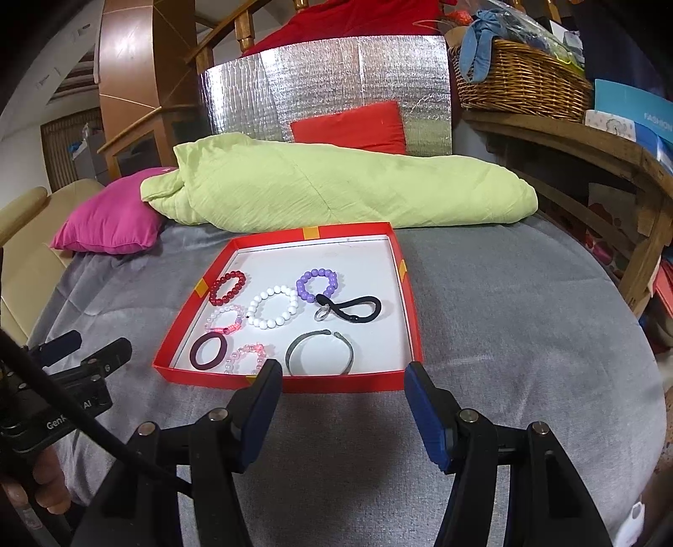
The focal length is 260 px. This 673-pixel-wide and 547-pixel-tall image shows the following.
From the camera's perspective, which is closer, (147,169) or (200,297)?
(200,297)

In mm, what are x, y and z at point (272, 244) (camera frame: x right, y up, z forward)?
(-113, 87, 413)

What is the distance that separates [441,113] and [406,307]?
0.897 meters

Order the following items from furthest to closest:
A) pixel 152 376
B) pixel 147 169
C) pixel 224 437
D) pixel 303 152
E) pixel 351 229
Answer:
pixel 147 169 → pixel 303 152 → pixel 351 229 → pixel 152 376 → pixel 224 437

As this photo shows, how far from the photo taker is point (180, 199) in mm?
454

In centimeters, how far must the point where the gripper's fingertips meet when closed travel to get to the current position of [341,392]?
9.0

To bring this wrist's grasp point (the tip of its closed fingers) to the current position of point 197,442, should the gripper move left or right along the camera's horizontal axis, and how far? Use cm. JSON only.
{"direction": "left", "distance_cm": 4.4}

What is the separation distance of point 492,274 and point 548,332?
0.390 feet

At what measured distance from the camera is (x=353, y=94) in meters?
0.752

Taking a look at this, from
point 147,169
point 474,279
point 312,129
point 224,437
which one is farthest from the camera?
point 312,129

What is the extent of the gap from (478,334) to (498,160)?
1003 millimetres

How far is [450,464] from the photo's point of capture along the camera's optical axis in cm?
6.2

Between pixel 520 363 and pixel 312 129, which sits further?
pixel 312 129

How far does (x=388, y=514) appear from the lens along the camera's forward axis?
5.08 inches

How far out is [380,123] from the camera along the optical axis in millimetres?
765

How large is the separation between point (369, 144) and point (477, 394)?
863 millimetres

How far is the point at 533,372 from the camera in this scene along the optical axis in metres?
0.188

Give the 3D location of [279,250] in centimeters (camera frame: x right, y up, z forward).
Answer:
(-10.0, 7.5, 40.7)

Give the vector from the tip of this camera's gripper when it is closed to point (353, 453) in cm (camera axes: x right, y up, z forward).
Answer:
(0.8, -8.0, 3.8)

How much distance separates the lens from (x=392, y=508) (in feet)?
0.432

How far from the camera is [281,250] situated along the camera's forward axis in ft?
1.322

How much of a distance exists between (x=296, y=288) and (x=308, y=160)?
0.257m

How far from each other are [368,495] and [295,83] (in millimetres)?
1135

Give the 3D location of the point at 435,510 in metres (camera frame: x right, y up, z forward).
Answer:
(0.065, -0.148, 0.125)

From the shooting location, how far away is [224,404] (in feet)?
0.682

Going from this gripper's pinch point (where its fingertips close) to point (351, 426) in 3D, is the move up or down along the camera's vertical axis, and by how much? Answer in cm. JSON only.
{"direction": "down", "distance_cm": 6.4}

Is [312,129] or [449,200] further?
[312,129]
